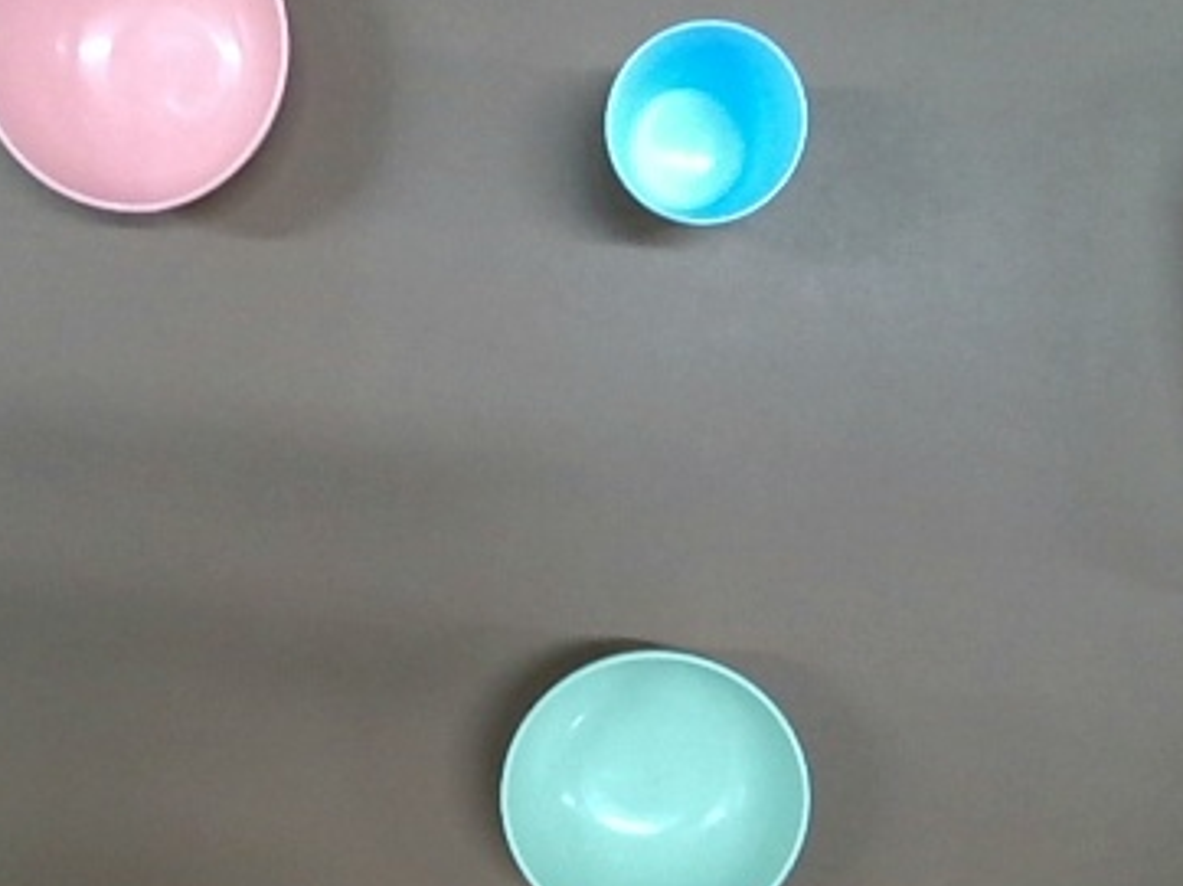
Does the blue bowl located at (710, 102) measure less than 4 centimetres from side to side? Reply YES or NO. Answer: NO.
